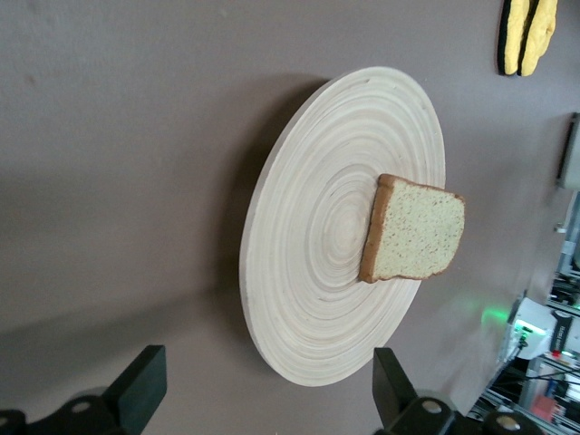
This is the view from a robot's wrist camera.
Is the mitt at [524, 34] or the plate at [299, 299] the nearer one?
the plate
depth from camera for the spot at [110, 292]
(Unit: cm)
21.2 cm
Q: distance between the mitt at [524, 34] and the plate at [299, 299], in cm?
57.8 cm
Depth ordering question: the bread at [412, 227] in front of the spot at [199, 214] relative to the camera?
no
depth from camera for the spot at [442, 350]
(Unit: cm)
69.9 cm
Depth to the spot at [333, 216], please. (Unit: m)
0.334 m
